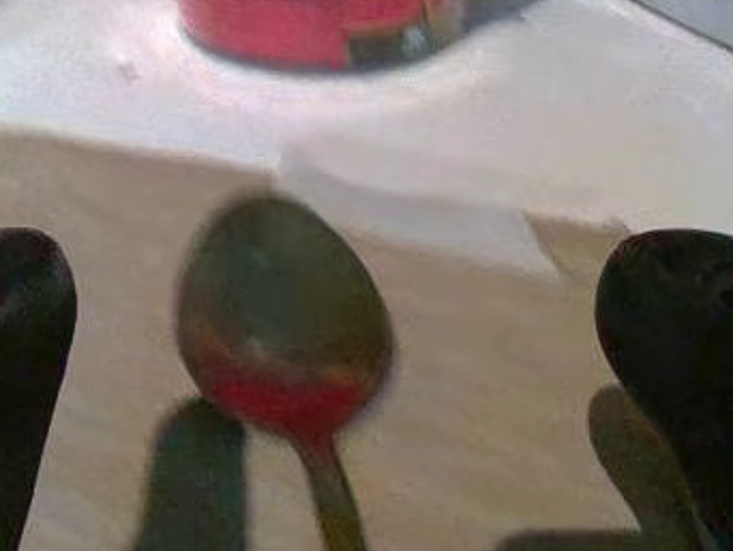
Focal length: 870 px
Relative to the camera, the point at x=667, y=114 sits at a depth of 25.7cm.
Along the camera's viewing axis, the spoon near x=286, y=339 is 16.7cm out.
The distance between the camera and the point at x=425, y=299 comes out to 18.3cm.
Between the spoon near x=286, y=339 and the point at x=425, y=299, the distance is 3.3cm.
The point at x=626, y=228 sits 20.8cm from the camera.
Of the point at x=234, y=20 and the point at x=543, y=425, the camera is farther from the point at x=234, y=20.
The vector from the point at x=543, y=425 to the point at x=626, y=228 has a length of 6.8cm.
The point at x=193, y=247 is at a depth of 19.4cm.
